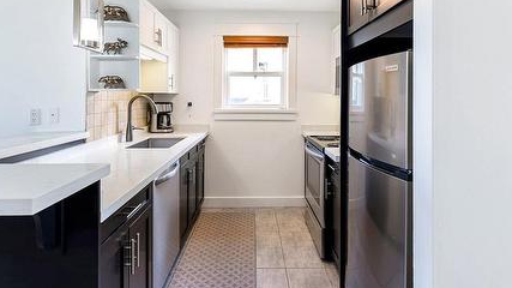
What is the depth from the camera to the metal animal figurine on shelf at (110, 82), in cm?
286.3
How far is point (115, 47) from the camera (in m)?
2.873
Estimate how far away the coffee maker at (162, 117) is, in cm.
425.4
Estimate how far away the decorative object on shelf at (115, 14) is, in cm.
284.0
